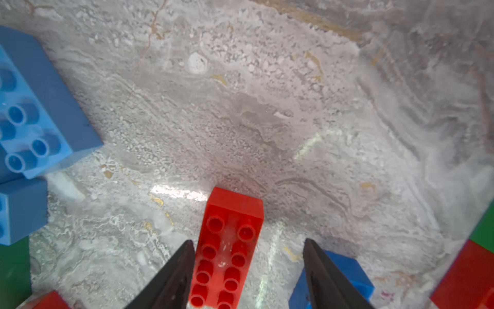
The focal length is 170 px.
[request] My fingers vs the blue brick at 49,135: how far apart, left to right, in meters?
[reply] 0.098 meters to the left.
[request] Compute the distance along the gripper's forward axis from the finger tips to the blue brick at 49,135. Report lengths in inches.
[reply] 0.6 inches.
